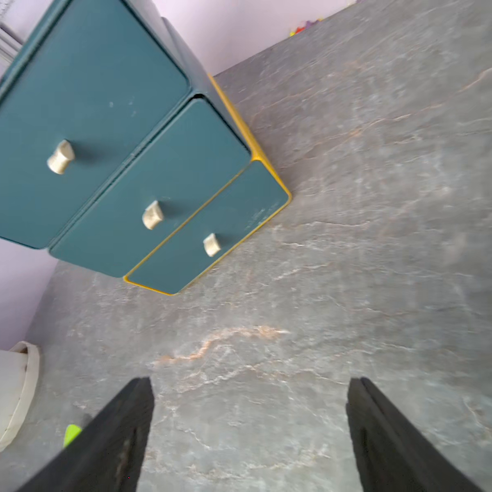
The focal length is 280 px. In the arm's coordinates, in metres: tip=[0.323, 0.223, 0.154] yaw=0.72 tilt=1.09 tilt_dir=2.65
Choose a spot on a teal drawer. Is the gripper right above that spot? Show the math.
Teal drawer: at (93, 86)
Going straight down, the gripper lands at: (358, 402)
Error right in the image: about -0.074 m
Error up in the image: about 0.152 m
Image right, in the arm's axes = (cos(yaw), sin(yaw)) = (cos(0.72), sin(0.72)) = (0.752, 0.659)
Image up, in the arm's axes = (-sin(yaw), cos(yaw)) = (-0.659, 0.752)
Move = error right * image right + error up * image up = -0.074 * (0.752, 0.659) + 0.152 * (-0.659, 0.752) = (-0.156, 0.066) m
Target = tip + move = (0.323, 0.223) + (-0.156, 0.066) = (0.167, 0.289) m
Distance to move = sqrt((-0.156)^2 + 0.066^2) = 0.169 m
Lined up (within 0.02 m)? 0.169 >= 0.02, so no
